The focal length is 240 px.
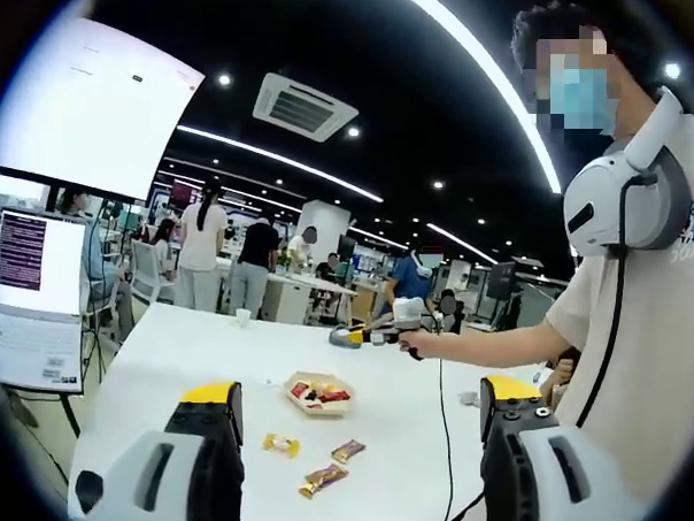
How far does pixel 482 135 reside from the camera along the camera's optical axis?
211.5 cm

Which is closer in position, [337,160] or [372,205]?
[337,160]

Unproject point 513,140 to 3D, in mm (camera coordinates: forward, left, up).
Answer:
(1956, -1785, 1329)

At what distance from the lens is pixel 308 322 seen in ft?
13.52

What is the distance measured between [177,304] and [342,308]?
327.4 cm

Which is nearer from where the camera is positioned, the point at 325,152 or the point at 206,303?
the point at 206,303

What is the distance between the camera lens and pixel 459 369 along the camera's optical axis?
1.11 metres

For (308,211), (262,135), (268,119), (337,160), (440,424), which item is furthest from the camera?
(308,211)

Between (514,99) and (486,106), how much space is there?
0.62 metres

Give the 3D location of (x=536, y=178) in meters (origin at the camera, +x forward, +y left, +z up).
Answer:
(2.392, -2.508, 1.127)

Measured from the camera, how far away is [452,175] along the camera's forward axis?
3.28 metres

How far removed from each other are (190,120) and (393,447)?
4502mm

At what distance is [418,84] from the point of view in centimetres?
171.3

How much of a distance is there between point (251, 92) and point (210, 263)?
2.07m

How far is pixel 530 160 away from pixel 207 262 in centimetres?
356.8

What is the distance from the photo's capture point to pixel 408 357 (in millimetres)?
1199

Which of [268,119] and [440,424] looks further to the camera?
[268,119]

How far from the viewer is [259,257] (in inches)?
94.82

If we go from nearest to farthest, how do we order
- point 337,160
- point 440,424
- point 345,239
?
1. point 440,424
2. point 337,160
3. point 345,239

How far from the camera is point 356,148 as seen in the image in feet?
10.97

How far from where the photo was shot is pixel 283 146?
3718 mm

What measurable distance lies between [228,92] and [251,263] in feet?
7.14

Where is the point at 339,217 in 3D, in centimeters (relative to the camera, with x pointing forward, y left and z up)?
(626.8, 19.7, 110.4)
